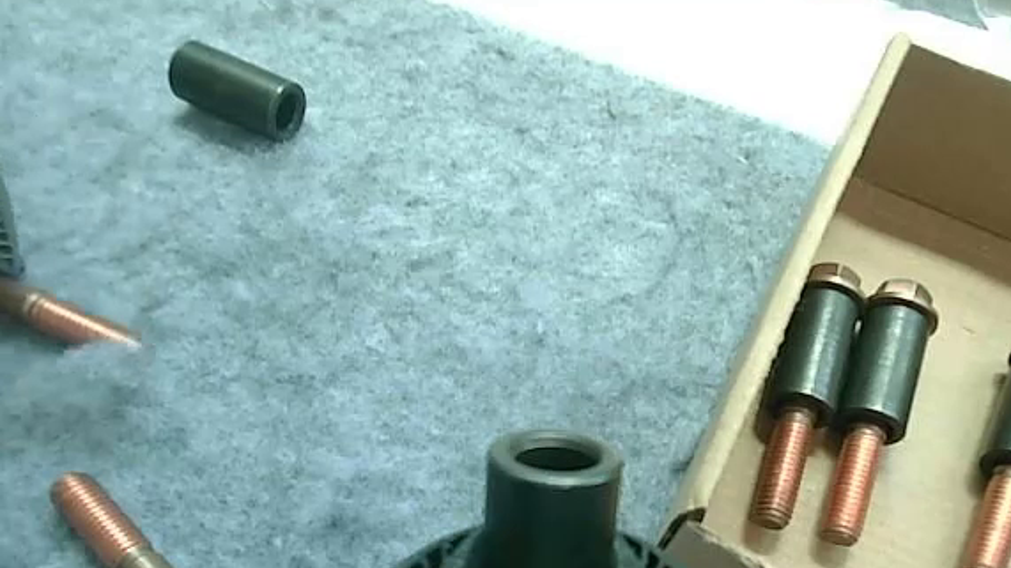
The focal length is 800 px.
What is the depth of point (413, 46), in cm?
26.4
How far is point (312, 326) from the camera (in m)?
0.212
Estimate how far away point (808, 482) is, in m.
0.206
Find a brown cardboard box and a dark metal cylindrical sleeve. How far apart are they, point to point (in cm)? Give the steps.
Brown cardboard box: pixel (969, 186), depth ≈ 24.1 cm
Dark metal cylindrical sleeve: pixel (218, 82), depth ≈ 22.9 cm
Difference in the image plane ≈ 22.2 cm
Depth difference = 24.1 - 22.9 = 1.2 cm
Straight-line distance = √(difference in the image plane² + depth difference²) = √(22.2² + 1.2²) = 22.2 cm
